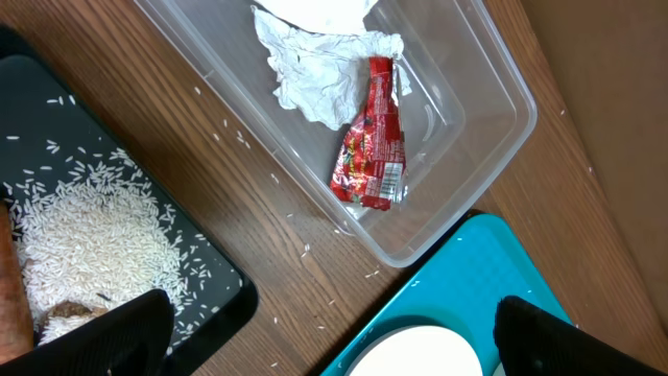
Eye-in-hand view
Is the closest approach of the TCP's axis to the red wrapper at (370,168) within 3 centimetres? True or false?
False

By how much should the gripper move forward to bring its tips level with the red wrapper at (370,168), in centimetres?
About 22.1 centimetres

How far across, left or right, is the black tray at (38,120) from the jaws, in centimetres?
21.6 centimetres to the left

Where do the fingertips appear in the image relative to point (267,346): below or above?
Above

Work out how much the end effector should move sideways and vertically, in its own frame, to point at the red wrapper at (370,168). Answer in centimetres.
3.3 centimetres to the right, 5.0 centimetres down

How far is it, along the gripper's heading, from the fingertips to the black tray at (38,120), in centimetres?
About 17.0 centimetres

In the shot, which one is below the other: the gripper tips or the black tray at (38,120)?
The gripper tips

